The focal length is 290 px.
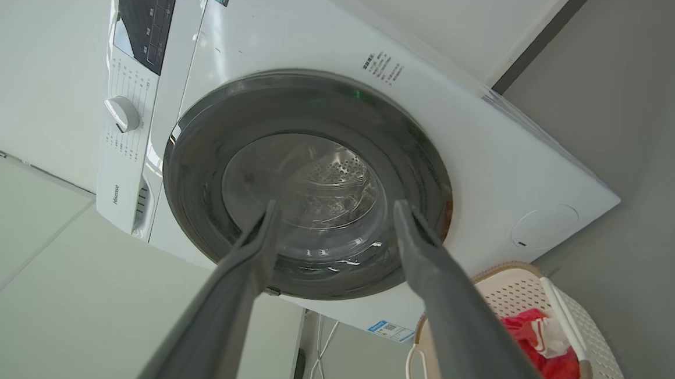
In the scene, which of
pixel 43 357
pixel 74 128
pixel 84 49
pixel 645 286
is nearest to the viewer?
pixel 645 286

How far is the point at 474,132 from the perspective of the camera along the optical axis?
0.417 metres

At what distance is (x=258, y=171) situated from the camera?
1.716 ft

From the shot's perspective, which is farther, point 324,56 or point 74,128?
point 74,128

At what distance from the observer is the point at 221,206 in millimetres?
533

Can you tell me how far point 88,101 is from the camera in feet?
3.938

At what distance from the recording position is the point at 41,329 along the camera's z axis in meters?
0.973

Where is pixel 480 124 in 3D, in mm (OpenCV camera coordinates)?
(203, -92, 409)

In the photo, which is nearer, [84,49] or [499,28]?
[499,28]

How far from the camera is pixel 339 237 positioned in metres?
0.627

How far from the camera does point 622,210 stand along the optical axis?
496 millimetres

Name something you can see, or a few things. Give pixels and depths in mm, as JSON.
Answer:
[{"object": "door", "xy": [306, 185], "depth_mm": 559}]

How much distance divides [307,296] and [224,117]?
431 millimetres

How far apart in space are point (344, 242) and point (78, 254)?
134.0 centimetres

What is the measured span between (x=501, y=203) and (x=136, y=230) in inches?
28.49

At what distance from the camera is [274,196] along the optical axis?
570 mm

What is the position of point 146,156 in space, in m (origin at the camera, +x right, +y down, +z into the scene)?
(-0.335, -0.058, 0.491)

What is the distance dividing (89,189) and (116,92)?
1.452m
